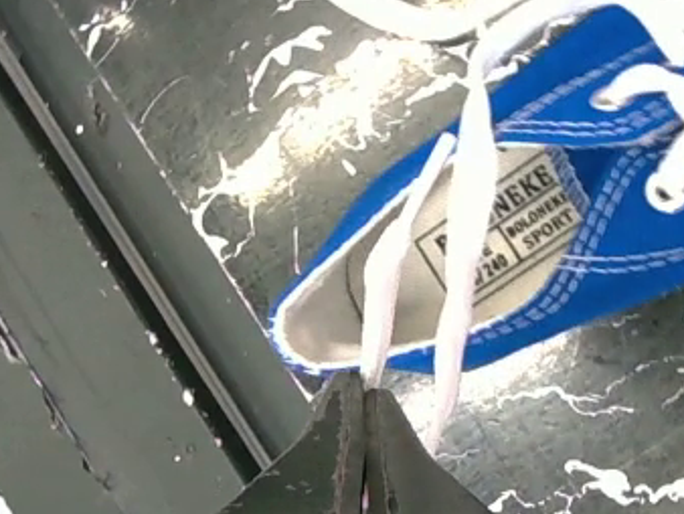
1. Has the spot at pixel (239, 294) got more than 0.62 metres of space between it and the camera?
No.
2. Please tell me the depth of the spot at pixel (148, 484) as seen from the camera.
The distance from the camera to the spot at pixel (148, 484) is 32.3 centimetres.
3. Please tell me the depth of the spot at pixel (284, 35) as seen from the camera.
In camera coordinates, the spot at pixel (284, 35) has a depth of 27.7 centimetres.
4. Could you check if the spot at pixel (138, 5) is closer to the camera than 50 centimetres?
Yes.
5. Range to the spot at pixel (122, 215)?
The camera sees the spot at pixel (122, 215) at a depth of 32.2 centimetres.
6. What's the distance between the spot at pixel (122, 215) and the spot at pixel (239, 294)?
Measured in 3D, the distance from the spot at pixel (122, 215) to the spot at pixel (239, 294) is 6.3 centimetres.
